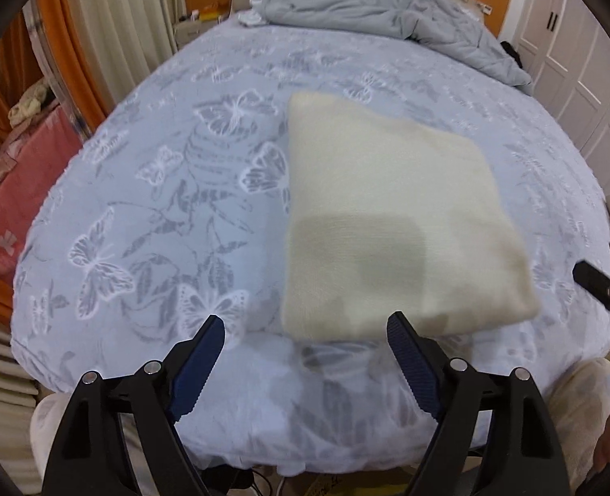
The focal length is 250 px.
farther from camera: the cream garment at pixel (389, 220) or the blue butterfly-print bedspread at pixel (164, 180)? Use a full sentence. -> In this photo, of the cream garment at pixel (389, 220) and the blue butterfly-print bedspread at pixel (164, 180), the more distant one is the blue butterfly-print bedspread.
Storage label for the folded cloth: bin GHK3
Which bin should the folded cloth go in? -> Bin GHK3.
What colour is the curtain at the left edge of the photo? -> The curtain at the left edge is orange.
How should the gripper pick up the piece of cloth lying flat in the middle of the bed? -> Pinch an edge and lift gently.
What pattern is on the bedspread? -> It has a pattern of butterflies and leafy stems.
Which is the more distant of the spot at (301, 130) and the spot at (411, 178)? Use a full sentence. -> Between the spot at (301, 130) and the spot at (411, 178), the more distant from the lens is the spot at (301, 130).
